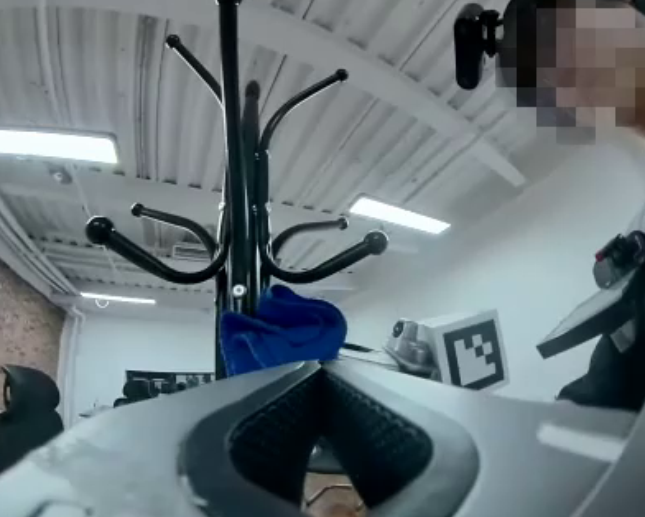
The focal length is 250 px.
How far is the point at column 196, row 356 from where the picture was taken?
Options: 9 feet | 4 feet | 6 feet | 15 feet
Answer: 15 feet
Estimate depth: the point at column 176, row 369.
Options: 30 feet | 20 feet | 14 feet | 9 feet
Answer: 14 feet
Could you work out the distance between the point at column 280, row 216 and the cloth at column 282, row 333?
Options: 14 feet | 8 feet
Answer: 8 feet
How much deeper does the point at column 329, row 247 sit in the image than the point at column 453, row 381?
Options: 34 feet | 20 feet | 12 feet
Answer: 12 feet
